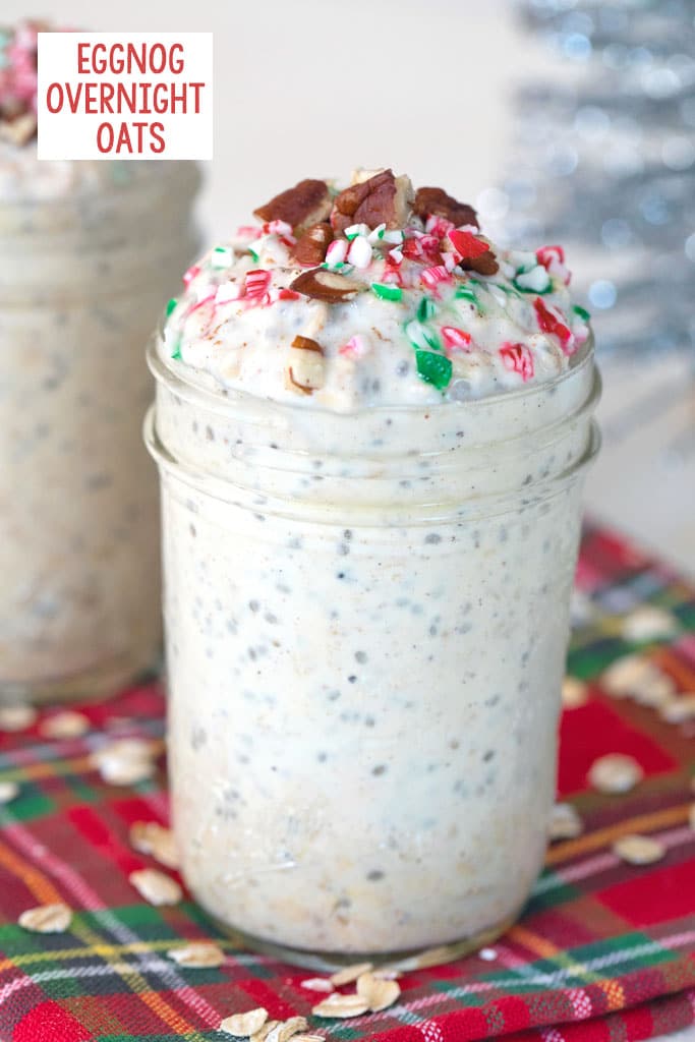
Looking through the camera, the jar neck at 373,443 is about 37.1 cm away.
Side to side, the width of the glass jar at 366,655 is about 6.6 cm.
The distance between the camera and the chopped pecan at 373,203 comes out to 39.2 cm.
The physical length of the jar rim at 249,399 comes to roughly 7.0 cm.
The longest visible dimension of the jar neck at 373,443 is 7.1 cm.
